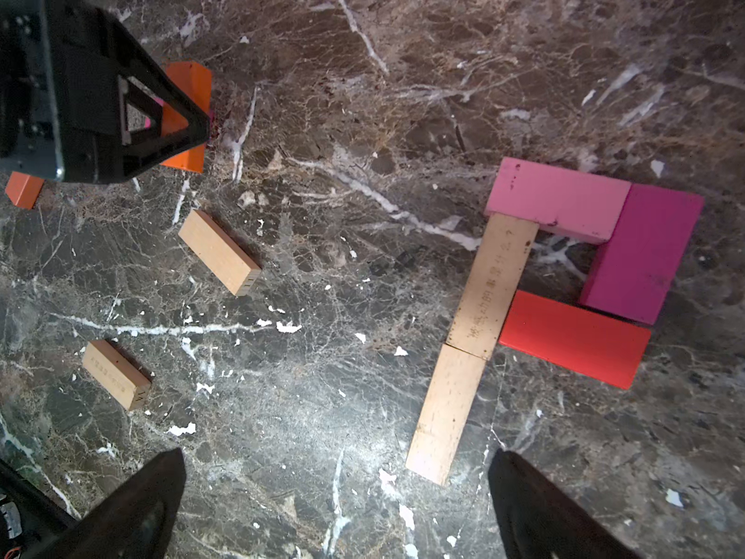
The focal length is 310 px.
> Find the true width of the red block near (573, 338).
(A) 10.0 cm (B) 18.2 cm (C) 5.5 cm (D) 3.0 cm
(D) 3.0 cm
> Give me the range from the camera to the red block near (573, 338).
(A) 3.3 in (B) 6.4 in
(B) 6.4 in
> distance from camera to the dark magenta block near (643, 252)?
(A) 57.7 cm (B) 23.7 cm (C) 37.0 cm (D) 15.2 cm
(D) 15.2 cm
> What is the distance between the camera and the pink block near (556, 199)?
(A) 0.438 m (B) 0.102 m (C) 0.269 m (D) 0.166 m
(D) 0.166 m
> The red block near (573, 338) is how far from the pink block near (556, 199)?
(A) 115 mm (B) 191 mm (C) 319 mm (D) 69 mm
(D) 69 mm
